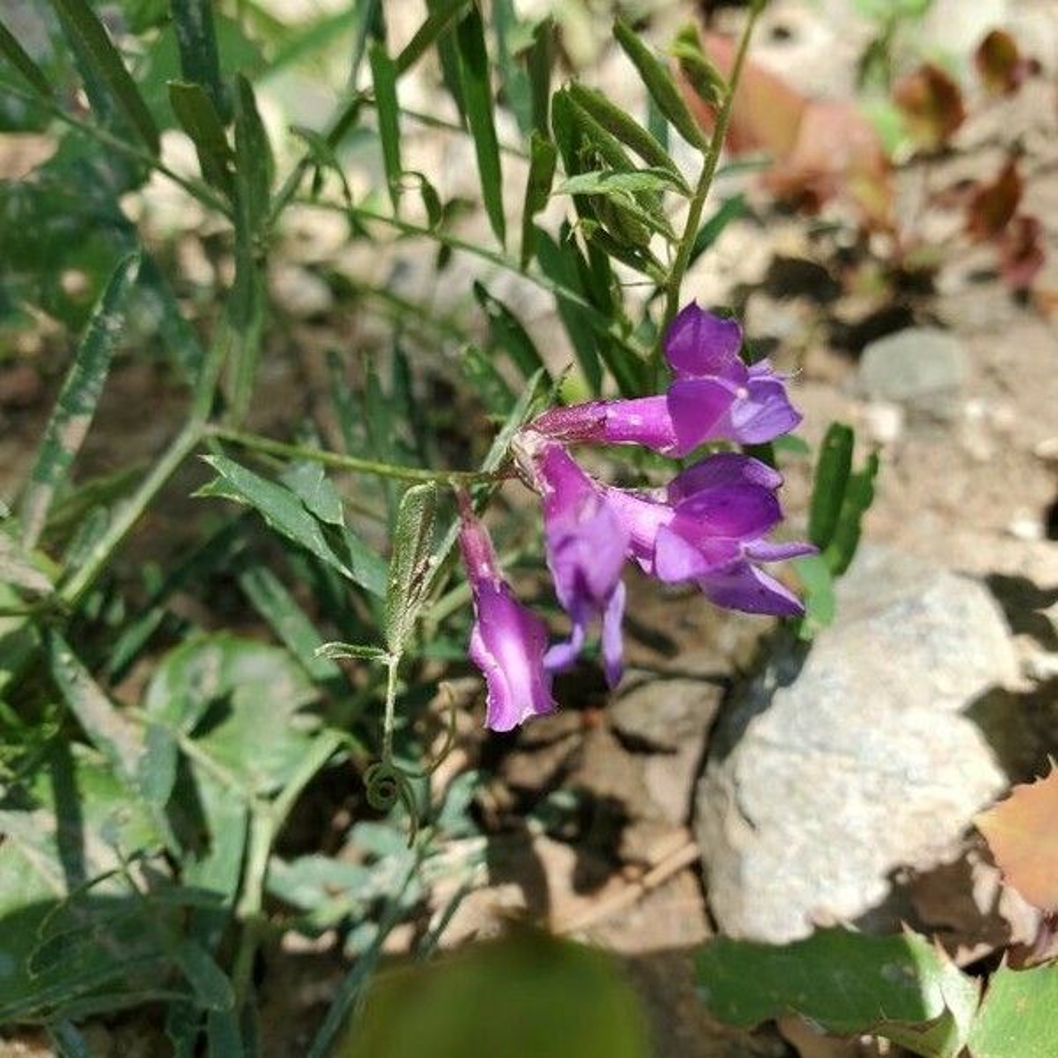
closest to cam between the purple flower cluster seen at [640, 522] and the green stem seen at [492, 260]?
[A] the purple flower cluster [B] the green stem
A

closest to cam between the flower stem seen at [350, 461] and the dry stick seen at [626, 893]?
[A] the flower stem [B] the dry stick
A

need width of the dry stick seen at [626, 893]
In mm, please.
2 millimeters

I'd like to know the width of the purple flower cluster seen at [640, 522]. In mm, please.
24 millimeters

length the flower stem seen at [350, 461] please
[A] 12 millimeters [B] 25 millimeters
B

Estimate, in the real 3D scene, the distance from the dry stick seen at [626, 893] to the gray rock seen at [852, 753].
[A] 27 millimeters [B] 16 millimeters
A

